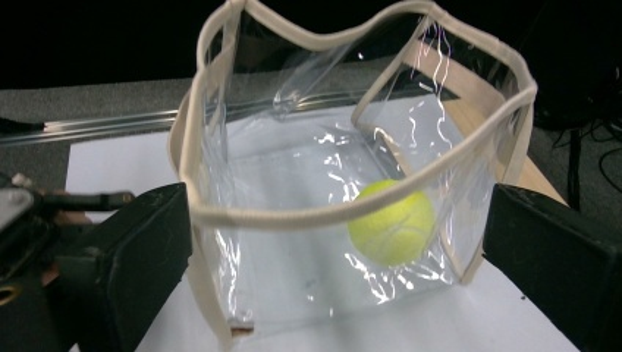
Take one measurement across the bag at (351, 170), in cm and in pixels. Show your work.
Real size ≈ 25.2 cm
Edges: (351, 311), (353, 28)
Size in pixels = √((353 - 351)² + (311 - 28)²) = 283 px
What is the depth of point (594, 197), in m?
1.197
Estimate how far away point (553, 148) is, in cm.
132.7
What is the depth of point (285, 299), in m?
0.303
